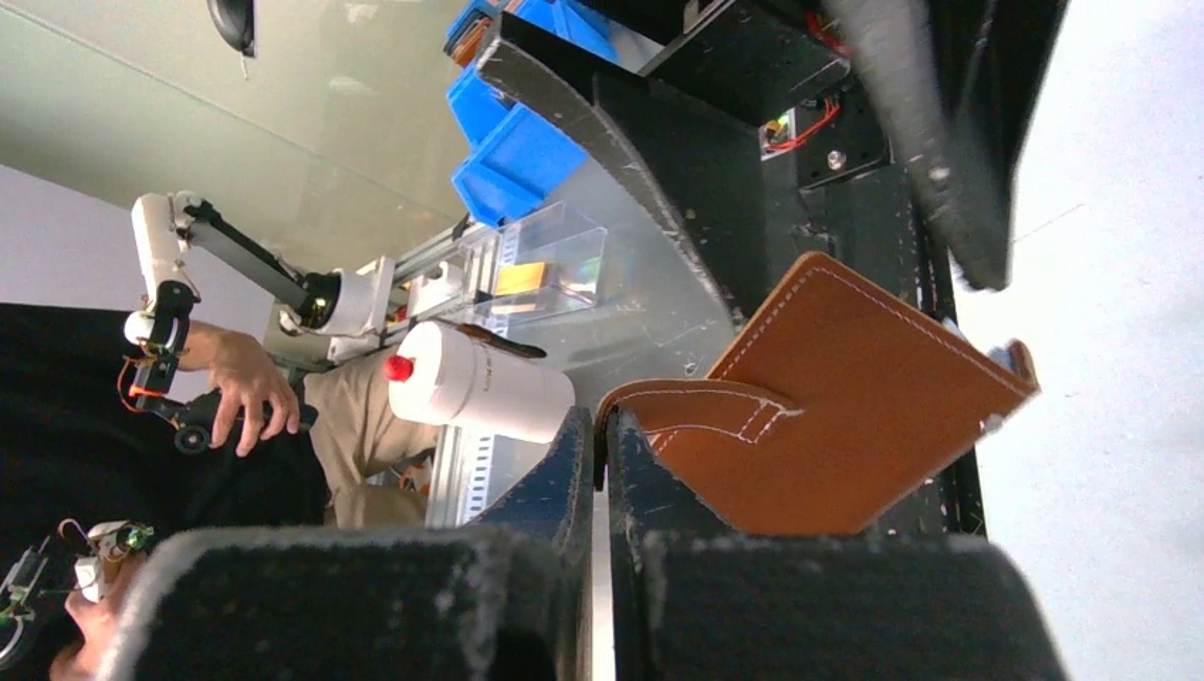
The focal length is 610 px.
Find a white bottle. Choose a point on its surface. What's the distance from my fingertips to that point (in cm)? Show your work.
Where the fingertips would meet: pixel (604, 413), depth: about 14.9 cm
White bottle: pixel (474, 385), depth: about 52.8 cm
Forward = object depth - fingertip depth = 52.8 - 14.9 = 37.9 cm
Right of the fingertips: about -11.3 cm
Down from the fingertips: about 1.9 cm
Straight-line distance = sqrt(forward^2 + right^2 + down^2) = sqrt(37.9^2 + (-11.3)^2 + 1.9^2) = 39.6 cm
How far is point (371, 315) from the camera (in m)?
0.955
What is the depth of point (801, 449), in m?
0.189
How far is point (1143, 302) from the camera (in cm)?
32.0
